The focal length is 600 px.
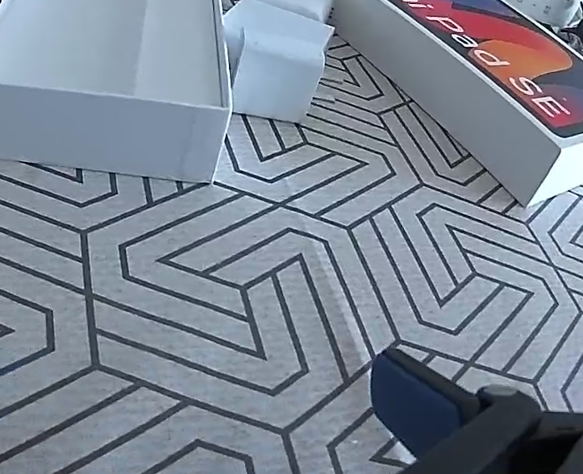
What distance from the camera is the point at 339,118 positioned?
1.062ft

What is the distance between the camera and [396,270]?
253 millimetres

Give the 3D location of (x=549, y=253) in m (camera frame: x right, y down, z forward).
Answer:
(0.137, 0.009, 0.296)

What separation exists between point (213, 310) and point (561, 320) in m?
0.165

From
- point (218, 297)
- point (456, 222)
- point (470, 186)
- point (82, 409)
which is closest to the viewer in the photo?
point (82, 409)

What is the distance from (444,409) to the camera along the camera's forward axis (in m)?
0.108

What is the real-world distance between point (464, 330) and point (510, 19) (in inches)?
11.75

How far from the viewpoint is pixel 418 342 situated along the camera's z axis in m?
0.228

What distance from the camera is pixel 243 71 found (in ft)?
0.932

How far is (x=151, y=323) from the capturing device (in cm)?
19.8

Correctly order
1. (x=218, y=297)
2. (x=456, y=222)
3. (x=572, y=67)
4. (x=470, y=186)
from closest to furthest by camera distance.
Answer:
(x=218, y=297) < (x=456, y=222) < (x=470, y=186) < (x=572, y=67)

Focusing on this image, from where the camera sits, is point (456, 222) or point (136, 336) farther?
point (456, 222)

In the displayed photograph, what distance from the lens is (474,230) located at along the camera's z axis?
0.950 ft

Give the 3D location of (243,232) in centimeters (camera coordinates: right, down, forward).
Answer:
(-1.9, -0.2, 24.2)

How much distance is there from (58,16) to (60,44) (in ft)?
0.114

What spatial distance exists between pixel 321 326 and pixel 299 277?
23 millimetres

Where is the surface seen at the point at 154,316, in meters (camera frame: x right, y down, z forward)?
(-0.046, 0.027, 0.201)

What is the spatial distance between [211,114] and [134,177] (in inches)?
1.76

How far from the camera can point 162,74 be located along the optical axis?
9.84 inches

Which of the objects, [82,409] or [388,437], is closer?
[82,409]

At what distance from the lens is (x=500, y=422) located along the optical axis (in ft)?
0.298

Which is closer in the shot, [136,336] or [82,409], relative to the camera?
[82,409]

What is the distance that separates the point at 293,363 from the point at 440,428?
0.329 feet
